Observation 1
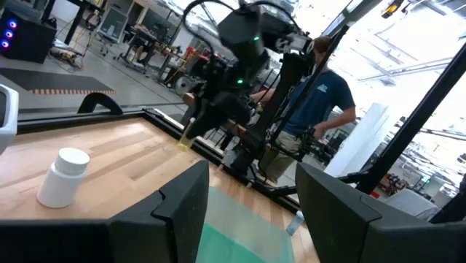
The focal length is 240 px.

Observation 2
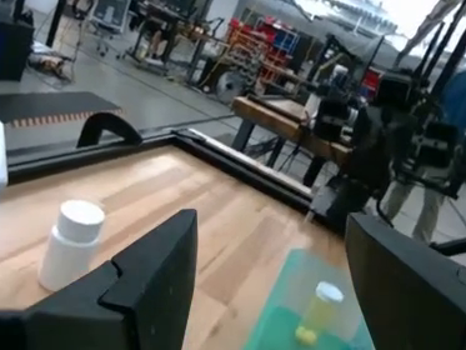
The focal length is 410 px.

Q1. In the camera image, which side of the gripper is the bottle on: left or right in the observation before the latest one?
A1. left

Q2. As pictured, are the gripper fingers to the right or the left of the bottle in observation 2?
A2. left

